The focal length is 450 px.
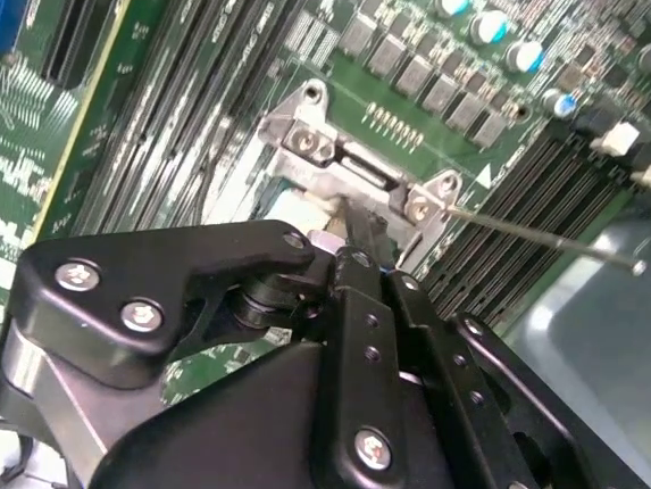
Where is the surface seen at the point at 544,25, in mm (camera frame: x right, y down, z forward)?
(69, -69, 141)

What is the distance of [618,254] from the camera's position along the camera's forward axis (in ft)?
0.55

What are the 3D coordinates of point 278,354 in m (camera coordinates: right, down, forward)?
(-0.008, 0.020, 0.082)

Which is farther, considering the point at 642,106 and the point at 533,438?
the point at 642,106

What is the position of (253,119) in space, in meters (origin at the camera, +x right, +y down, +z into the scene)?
(-0.023, -0.041, 0.148)

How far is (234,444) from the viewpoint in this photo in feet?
0.20

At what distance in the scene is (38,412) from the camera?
72 millimetres

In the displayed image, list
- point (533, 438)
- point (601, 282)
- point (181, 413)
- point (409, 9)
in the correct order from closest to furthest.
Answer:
point (181, 413)
point (533, 438)
point (409, 9)
point (601, 282)

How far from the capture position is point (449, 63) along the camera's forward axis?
143 millimetres

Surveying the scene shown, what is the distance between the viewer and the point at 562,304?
0.18 m

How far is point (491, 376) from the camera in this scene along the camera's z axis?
0.11 metres

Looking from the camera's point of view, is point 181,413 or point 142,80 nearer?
point 181,413

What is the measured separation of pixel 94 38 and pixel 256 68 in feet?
0.16

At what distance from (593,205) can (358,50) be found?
104mm

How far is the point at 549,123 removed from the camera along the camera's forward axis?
0.15 meters

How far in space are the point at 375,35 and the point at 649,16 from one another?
0.285 feet

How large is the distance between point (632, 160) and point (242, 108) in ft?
0.41

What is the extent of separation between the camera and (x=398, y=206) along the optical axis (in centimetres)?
16.1

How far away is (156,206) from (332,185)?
63 mm

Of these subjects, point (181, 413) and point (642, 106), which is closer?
point (181, 413)

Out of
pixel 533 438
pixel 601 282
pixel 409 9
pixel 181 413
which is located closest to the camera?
pixel 181 413

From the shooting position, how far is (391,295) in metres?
0.12

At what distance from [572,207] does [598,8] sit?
0.07m
